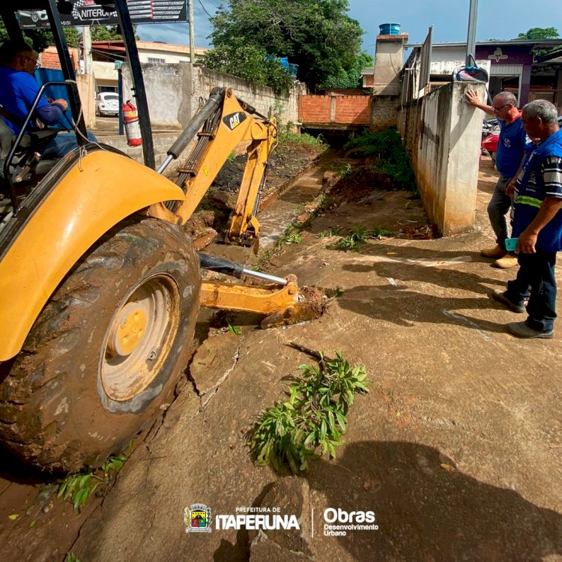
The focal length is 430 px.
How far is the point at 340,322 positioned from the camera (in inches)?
145

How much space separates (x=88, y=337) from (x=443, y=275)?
358cm

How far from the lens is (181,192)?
2.81 m

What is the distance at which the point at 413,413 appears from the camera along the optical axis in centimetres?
258

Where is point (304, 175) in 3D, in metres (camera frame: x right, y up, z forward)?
(0.73, 3.27, 13.30)

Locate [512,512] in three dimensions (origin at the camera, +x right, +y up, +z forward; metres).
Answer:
(1.08, -1.07, 1.99)

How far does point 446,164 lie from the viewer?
518 cm

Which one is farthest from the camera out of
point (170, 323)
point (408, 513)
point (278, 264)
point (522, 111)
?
point (278, 264)

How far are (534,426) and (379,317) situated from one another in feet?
4.79

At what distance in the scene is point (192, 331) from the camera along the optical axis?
9.42 ft

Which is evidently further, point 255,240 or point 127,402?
point 255,240

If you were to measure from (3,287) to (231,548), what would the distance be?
5.07 ft

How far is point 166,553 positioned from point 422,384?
5.81ft

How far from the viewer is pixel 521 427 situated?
8.02 ft

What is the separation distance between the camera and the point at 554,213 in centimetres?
293

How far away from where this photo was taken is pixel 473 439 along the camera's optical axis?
7.79 feet

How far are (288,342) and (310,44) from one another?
24319 mm

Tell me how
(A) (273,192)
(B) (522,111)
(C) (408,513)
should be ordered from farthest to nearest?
(A) (273,192)
(B) (522,111)
(C) (408,513)

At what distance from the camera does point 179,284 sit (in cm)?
260

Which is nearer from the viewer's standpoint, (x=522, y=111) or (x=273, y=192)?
(x=522, y=111)

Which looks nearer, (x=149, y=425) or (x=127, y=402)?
(x=127, y=402)

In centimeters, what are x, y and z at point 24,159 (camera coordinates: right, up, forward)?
(-141, 66, 235)

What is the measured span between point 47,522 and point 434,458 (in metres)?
2.09
